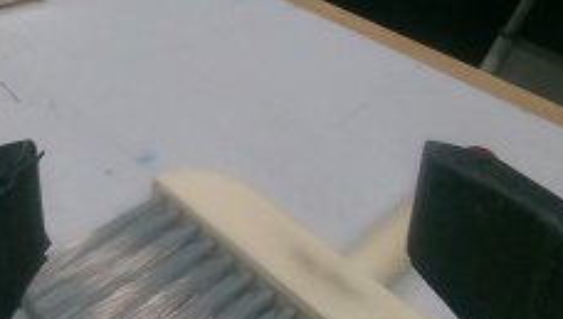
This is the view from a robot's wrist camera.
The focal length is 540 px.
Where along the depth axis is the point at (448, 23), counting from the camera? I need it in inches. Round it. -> About 69 in from the camera.
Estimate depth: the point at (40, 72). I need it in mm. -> Around 288 mm.
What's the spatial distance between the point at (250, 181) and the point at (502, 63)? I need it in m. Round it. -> Around 1.53 m, point to point.
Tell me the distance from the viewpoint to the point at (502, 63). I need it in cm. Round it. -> Roughly 164 cm.
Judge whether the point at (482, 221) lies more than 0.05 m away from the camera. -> yes
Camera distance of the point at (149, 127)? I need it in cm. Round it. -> 28 cm from the camera.
